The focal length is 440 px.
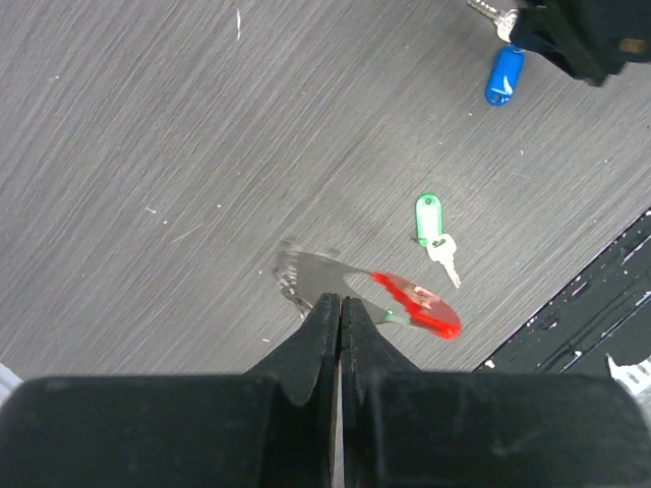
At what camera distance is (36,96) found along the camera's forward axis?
1.365ft

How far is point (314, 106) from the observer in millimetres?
388

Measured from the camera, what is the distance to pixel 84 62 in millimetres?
405

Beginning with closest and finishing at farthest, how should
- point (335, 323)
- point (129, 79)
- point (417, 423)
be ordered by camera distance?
1. point (417, 423)
2. point (335, 323)
3. point (129, 79)

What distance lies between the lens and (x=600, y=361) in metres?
0.40

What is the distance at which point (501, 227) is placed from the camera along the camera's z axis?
0.39m

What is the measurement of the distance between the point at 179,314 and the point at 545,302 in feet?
1.15

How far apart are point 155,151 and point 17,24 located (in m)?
0.16

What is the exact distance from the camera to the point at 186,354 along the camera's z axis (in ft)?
1.47

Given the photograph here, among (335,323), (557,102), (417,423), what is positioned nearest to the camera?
(417,423)

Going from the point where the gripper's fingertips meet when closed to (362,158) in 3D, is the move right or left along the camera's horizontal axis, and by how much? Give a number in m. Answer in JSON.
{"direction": "right", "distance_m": 0.029}

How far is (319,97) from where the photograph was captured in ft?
1.27

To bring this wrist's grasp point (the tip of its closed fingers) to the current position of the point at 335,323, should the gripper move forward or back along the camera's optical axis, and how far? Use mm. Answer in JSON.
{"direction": "back", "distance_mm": 38}

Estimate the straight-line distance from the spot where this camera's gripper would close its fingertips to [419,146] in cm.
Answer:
26.8

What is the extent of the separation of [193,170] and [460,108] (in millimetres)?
245

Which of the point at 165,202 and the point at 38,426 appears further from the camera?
the point at 165,202

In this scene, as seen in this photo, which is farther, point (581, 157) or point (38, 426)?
point (581, 157)

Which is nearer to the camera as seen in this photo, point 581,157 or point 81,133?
point 581,157

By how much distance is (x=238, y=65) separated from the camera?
38.9 centimetres

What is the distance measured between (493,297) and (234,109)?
11.50 inches

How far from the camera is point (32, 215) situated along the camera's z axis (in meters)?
0.44

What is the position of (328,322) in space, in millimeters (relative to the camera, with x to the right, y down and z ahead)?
(1, 20, 112)

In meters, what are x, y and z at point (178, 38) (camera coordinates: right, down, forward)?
(-0.129, -0.181, 0.391)

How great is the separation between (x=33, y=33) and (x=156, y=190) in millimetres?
175

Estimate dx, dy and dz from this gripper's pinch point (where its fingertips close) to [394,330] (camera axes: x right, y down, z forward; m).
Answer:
(0.062, 0.065, 0.270)

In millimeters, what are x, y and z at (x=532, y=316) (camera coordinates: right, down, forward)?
(194, 68, 401)

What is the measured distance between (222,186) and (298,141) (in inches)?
3.25
